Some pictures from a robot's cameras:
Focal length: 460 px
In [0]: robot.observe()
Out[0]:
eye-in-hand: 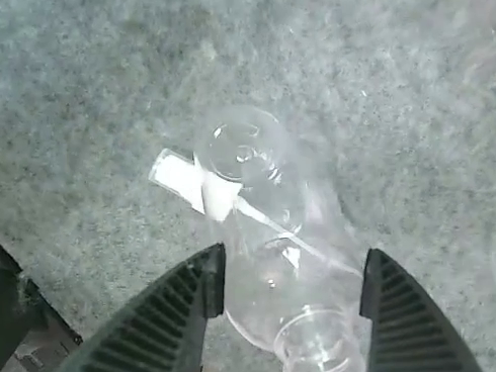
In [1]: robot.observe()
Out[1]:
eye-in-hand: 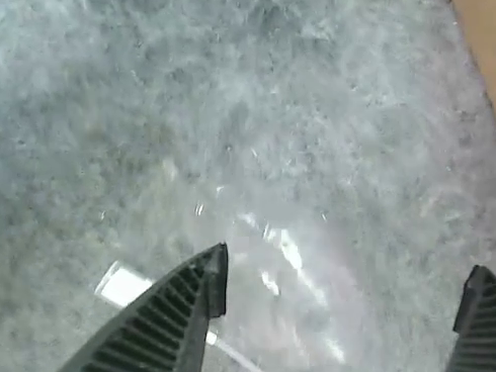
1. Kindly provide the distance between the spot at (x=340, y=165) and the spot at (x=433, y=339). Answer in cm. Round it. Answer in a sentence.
In the real scene, the spot at (x=340, y=165) and the spot at (x=433, y=339) are separated by 10 cm, point to point.
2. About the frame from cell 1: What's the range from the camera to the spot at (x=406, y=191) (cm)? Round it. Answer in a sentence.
The range from the camera to the spot at (x=406, y=191) is 21 cm.
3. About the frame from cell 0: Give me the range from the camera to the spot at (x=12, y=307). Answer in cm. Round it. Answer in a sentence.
In camera coordinates, the spot at (x=12, y=307) has a depth of 25 cm.
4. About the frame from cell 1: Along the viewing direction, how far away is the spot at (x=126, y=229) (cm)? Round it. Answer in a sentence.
The spot at (x=126, y=229) appears at a camera distance of 21 cm.
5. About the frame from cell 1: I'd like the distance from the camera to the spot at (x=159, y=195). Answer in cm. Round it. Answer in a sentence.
The estimated depth of the spot at (x=159, y=195) from the camera is 21 cm.
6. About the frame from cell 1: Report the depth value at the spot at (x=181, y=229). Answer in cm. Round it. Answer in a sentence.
Looking through the camera, the spot at (x=181, y=229) is about 21 cm away.
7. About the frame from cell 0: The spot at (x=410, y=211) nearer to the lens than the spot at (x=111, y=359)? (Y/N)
N
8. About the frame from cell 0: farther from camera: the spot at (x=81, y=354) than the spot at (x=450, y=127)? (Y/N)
N
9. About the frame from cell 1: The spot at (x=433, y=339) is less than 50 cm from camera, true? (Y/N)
Y
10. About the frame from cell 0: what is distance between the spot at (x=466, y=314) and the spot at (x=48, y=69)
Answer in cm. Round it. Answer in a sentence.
Between the spot at (x=466, y=314) and the spot at (x=48, y=69), the distance is 25 cm.
